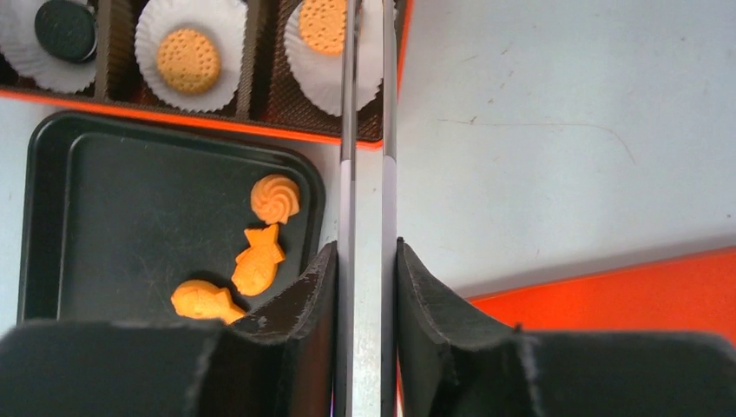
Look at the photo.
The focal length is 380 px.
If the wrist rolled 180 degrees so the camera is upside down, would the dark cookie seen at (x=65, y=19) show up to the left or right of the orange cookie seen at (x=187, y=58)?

right

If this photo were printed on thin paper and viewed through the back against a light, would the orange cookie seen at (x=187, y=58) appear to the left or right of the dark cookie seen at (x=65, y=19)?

left

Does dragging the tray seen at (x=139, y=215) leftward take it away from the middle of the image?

yes

